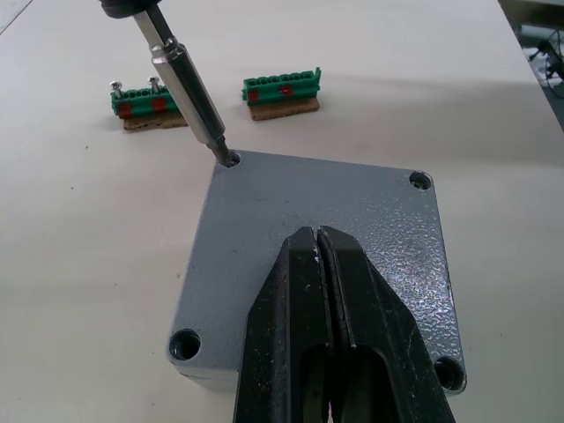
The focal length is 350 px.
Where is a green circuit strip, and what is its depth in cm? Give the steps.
Location: (261, 90)
Endpoints: (243, 94), (319, 81)
Size in the image = sqrt((319 - 243)**2 + (94 - 81)**2) = 77 px
Physical size ~ 4.5 cm
Distance from the camera = focal length * physical size / size in the image = 350 * 4.5 / 77 = 20.5 cm
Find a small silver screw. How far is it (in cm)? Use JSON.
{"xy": [116, 85], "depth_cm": 18.1}
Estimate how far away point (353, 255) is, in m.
0.077
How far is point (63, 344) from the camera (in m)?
0.127
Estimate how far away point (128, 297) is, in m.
0.137
